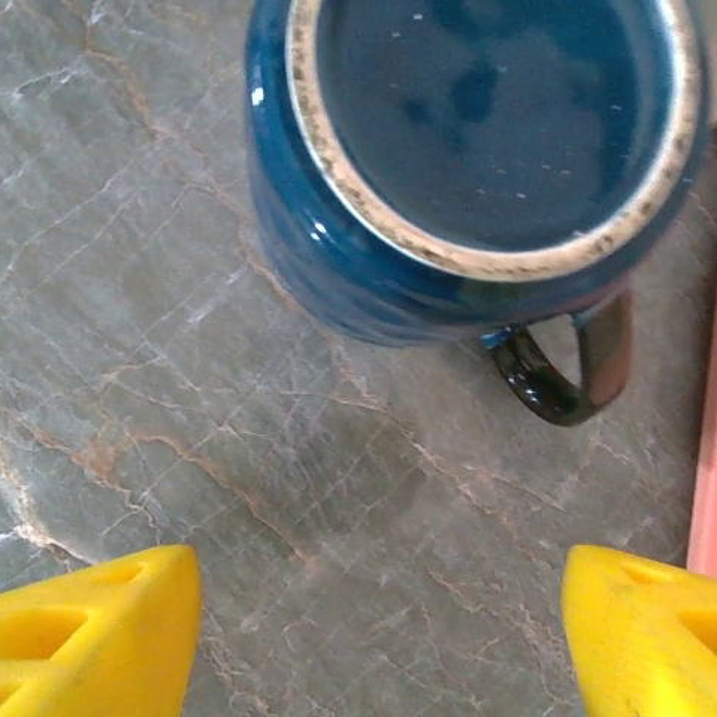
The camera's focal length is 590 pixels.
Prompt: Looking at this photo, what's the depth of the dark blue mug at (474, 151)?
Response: It's roughly 97 mm from the lens.

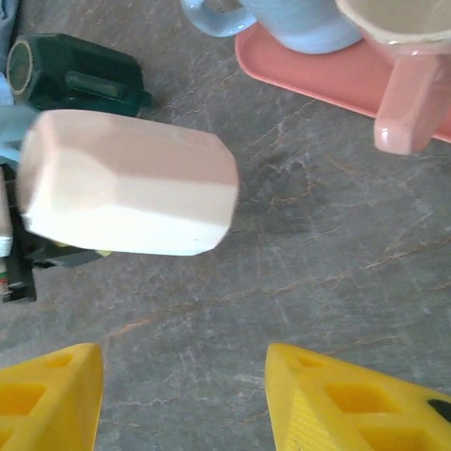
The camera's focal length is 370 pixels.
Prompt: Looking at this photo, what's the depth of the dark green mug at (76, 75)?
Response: It's roughly 320 mm from the lens.

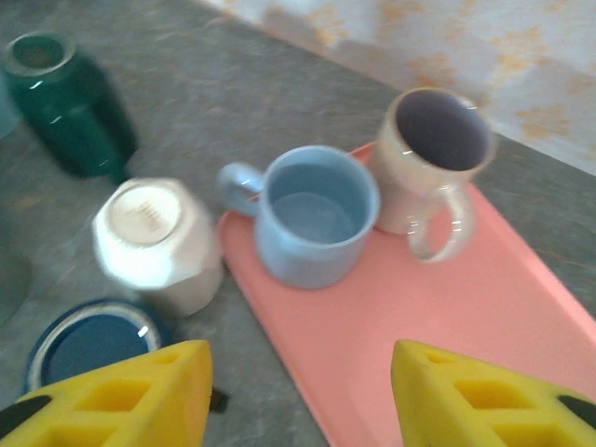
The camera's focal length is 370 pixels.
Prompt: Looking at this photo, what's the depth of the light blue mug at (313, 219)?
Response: It's roughly 356 mm from the lens.

